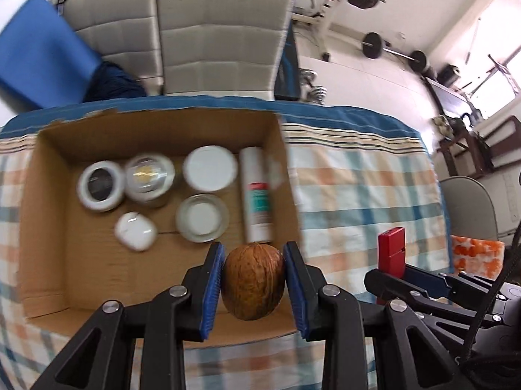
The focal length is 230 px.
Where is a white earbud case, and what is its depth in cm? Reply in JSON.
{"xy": [135, 232], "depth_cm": 28.8}
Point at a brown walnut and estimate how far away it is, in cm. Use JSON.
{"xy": [253, 281], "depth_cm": 9.8}
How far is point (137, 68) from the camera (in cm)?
73.2
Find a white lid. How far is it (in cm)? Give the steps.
Pixel: (209, 169)
Opposite edges: (183, 176), (236, 161)
Span in the image = √((236 − 183)² + (176 − 161)²) = 55 px
Actual span ≈ 7.9 cm
Distance from the camera = focal length × actual span ÷ span in the image = 230 × 7.9 ÷ 55 = 33.0 cm
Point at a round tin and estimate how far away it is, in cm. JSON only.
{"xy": [201, 218], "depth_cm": 30.7}
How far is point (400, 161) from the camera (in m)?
0.436
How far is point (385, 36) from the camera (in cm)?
188.4
